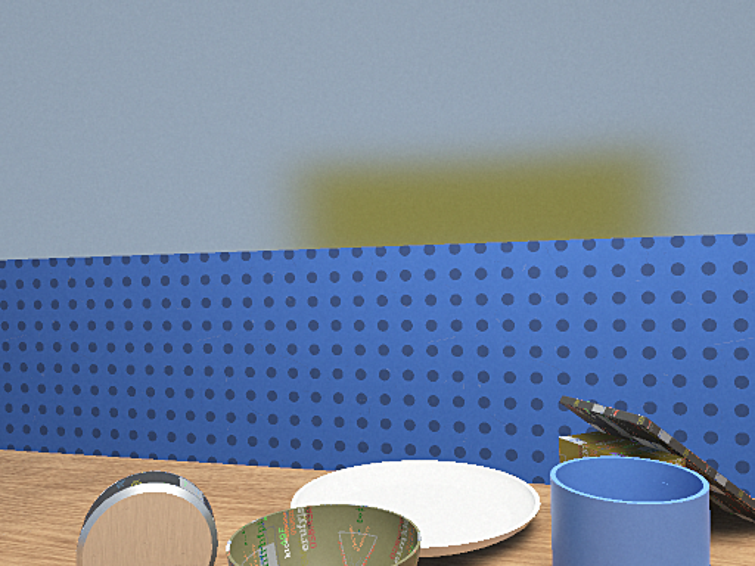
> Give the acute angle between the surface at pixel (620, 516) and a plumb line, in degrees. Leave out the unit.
0
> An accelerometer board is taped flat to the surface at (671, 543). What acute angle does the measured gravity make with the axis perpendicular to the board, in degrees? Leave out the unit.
90
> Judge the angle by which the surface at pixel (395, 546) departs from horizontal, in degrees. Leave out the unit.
67
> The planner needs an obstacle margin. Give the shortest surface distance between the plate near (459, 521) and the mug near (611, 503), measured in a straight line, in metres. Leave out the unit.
0.06
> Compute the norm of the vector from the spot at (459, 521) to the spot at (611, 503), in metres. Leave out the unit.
0.21
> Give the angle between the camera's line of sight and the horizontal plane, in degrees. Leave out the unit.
2
